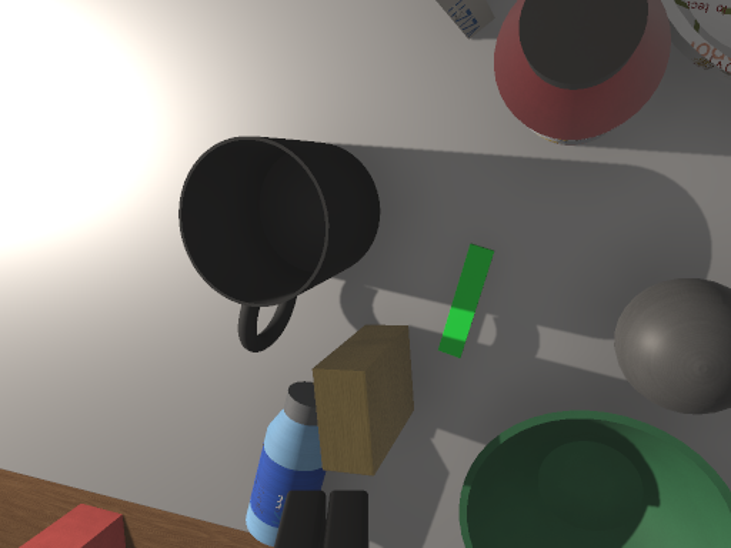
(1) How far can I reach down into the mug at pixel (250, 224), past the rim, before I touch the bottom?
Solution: 76 mm
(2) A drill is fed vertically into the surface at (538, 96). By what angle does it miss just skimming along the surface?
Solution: 24°
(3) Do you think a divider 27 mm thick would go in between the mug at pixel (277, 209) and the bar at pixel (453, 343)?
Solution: Yep
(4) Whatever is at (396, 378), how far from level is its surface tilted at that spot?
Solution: 90°
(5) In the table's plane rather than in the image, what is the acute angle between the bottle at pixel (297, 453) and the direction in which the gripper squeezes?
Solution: 74°
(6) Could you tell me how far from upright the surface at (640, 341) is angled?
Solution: 41°
